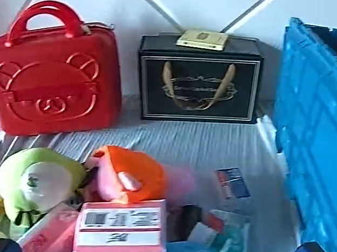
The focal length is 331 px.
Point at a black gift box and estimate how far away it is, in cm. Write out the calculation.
Location: (202, 83)
Endpoints: (139, 76), (259, 81)
Size in the image = √((259 − 139)² + (81 − 76)²) = 120 px
Real size ≈ 27.4 cm
Depth = focal length × real size ÷ size in the image = 331 × 27.4 ÷ 120 = 75.6 cm
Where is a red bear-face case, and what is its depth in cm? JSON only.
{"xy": [52, 78], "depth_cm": 65.8}
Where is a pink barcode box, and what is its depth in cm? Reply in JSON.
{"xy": [118, 233], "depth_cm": 41.0}
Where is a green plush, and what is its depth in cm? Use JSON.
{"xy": [38, 180], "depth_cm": 43.9}
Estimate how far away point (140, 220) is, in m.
0.423
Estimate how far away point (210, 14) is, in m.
0.755
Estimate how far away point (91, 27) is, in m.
0.664
